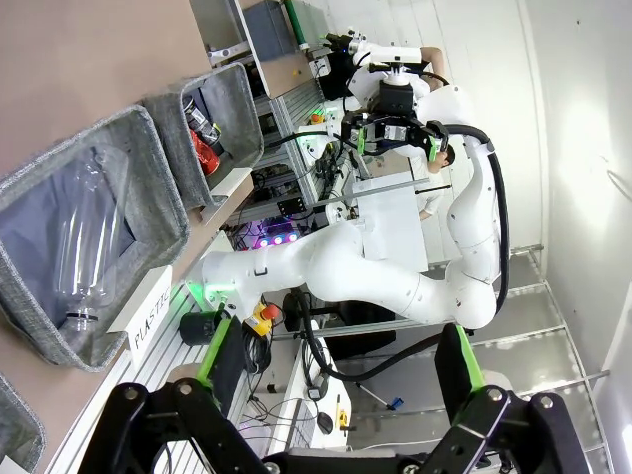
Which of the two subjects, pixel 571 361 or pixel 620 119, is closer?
pixel 620 119

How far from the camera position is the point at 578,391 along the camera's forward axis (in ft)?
6.50

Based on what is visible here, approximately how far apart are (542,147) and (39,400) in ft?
11.63

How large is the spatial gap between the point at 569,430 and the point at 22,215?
19.62 inches

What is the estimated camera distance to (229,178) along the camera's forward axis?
0.72 metres

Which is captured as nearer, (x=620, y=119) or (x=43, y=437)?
(x=43, y=437)

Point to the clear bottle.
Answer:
[90,248]

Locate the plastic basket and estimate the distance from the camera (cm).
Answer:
(148, 211), 51.9 cm

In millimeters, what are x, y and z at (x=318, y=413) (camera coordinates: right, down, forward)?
(8, 608, 1151)

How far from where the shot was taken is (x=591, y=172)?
1962mm

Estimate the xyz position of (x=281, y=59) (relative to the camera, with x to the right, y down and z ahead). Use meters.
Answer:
(-0.188, -0.968, 1.812)

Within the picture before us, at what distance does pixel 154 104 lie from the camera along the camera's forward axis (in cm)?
52.6

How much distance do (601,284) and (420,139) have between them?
244.9 centimetres

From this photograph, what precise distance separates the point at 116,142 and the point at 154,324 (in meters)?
0.27

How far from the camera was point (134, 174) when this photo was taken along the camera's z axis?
490 millimetres

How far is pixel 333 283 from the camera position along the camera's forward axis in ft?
2.54

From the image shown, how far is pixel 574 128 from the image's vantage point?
2078 millimetres

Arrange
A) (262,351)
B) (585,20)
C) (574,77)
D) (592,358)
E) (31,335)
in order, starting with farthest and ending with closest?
(592,358) → (574,77) → (585,20) → (262,351) → (31,335)

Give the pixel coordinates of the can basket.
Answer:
(242, 117)

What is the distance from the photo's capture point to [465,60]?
8.706 feet
